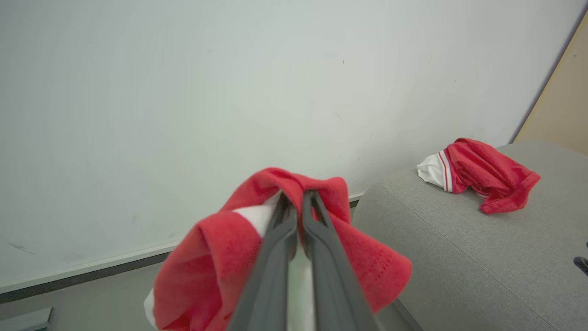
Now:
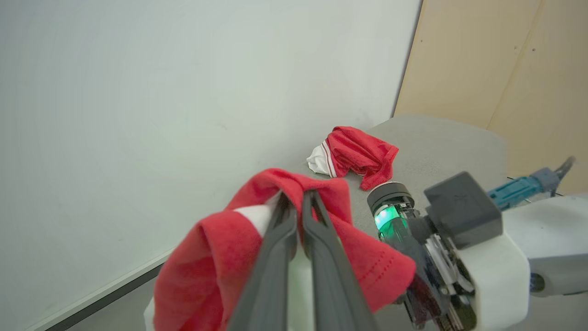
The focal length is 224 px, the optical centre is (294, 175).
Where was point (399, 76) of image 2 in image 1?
[535, 95]
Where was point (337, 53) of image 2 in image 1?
[470, 59]
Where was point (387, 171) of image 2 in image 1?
[521, 199]
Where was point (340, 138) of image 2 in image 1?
[464, 151]
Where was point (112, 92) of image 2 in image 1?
[262, 71]
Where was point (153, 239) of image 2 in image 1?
hidden
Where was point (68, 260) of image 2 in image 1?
[193, 202]
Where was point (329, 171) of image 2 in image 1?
[444, 183]
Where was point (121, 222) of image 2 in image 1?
[236, 183]
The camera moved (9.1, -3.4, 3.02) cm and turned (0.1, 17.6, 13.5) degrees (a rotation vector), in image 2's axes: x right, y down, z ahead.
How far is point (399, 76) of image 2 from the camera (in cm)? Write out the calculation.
Same point in image 1: (535, 95)
Lens distortion: too large to triangulate
Depth by eye ≈ 154.6 cm
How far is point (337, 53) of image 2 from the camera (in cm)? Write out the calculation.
Same point in image 1: (470, 59)
Lens distortion: too large to triangulate
Depth by eye ≈ 96.3 cm
